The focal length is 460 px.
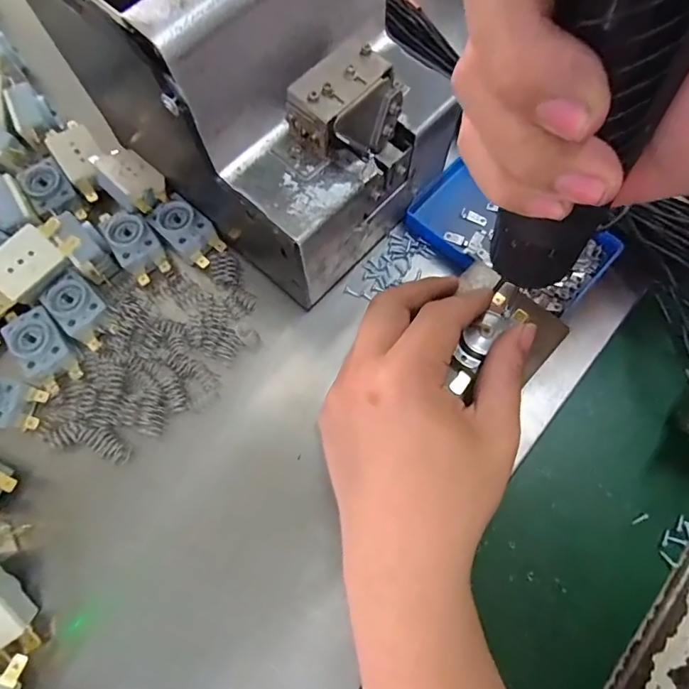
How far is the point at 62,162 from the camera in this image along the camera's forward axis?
293 millimetres

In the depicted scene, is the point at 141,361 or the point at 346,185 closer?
the point at 346,185

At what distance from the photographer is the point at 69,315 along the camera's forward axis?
265 millimetres

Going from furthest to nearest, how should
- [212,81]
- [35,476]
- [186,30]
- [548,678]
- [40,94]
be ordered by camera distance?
[40,94] > [35,476] > [548,678] > [212,81] > [186,30]

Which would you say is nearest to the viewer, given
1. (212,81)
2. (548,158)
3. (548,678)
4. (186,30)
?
(548,158)

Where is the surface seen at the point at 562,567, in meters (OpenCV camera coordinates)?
(0.121, 0.124, 0.257)

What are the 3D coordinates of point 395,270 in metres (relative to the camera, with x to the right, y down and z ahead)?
(0.032, -0.046, 0.289)

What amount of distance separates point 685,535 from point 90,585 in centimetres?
33.7

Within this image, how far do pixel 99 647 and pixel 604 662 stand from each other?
26.8 centimetres

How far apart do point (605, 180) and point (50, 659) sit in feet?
1.040

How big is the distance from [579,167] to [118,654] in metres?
0.309

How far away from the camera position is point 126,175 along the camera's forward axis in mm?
281

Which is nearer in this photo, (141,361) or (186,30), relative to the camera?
(186,30)

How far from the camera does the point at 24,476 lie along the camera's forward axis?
0.267m

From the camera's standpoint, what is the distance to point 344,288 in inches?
11.26

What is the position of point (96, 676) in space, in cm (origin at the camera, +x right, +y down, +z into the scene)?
(-12.6, 17.0, 23.6)

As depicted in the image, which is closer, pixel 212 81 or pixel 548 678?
pixel 212 81

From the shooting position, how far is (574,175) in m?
0.117

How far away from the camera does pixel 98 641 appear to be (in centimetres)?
24.8

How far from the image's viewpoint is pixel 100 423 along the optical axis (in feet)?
0.843

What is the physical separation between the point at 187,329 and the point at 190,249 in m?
0.049

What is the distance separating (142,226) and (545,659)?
13.07 inches

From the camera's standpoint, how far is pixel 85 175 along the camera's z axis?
295 mm
